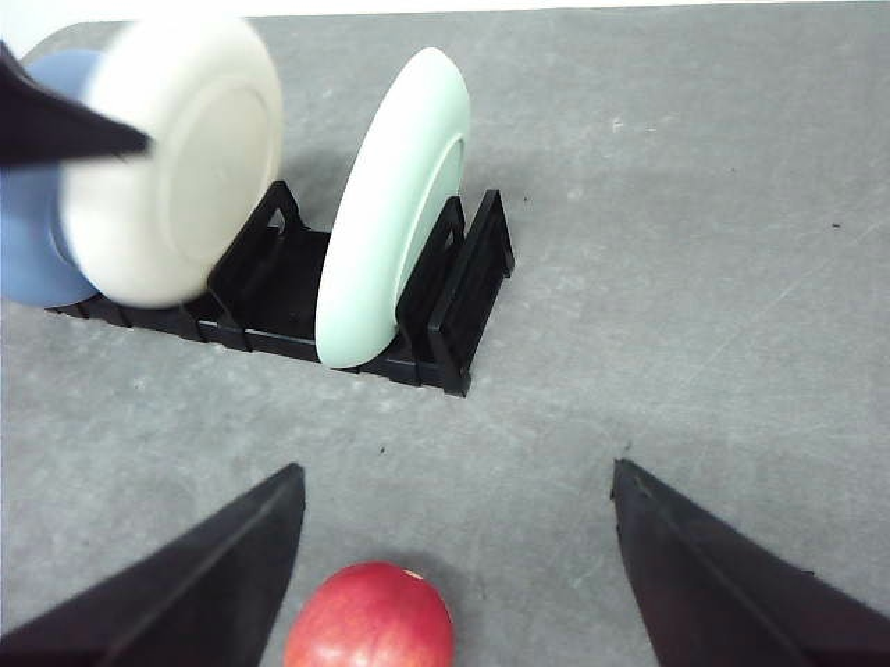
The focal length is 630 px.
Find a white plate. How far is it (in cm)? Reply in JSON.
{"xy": [409, 163], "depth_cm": 30.7}
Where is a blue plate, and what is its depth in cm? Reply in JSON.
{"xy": [42, 277], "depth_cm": 45.6}
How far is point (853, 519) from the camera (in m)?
0.332
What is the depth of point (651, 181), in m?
0.505
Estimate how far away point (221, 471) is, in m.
0.429
